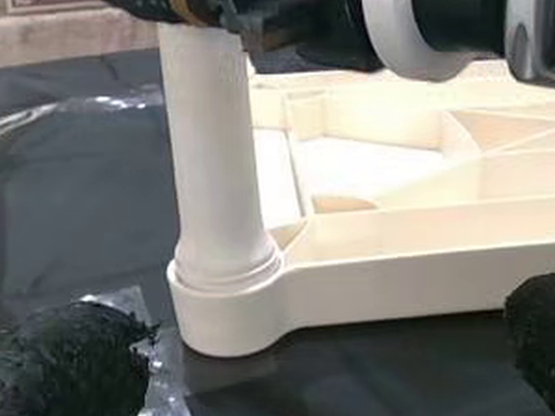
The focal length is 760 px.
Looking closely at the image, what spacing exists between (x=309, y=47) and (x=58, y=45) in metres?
1.055

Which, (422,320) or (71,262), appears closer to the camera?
(422,320)

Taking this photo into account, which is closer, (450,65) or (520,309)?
(520,309)

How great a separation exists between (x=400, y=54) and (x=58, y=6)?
3.633ft

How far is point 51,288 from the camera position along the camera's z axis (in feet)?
1.384

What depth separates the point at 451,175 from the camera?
447 millimetres

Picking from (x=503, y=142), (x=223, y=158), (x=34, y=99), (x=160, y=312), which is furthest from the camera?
(x=34, y=99)

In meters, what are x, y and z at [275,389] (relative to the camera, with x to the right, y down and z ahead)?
(-0.001, 0.078, 0.325)

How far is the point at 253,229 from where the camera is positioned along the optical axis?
342mm

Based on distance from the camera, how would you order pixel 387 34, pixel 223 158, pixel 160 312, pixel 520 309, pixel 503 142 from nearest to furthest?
pixel 520 309 → pixel 387 34 → pixel 223 158 → pixel 160 312 → pixel 503 142

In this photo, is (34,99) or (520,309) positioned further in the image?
(34,99)

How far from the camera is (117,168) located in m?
0.580

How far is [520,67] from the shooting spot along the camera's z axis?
18.3cm

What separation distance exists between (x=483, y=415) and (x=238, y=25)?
0.613 feet

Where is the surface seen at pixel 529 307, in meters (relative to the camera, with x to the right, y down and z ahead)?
(0.035, 0.014, 0.102)

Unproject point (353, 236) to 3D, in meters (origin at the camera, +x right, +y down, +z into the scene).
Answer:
(0.041, 0.015, 0.405)

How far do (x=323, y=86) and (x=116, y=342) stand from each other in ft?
1.719

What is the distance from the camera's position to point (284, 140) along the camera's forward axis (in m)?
0.548

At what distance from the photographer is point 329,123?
582mm

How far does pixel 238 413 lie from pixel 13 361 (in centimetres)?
24.5

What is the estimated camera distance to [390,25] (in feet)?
0.639

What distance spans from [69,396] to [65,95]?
0.718m

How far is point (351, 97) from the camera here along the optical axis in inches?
22.66
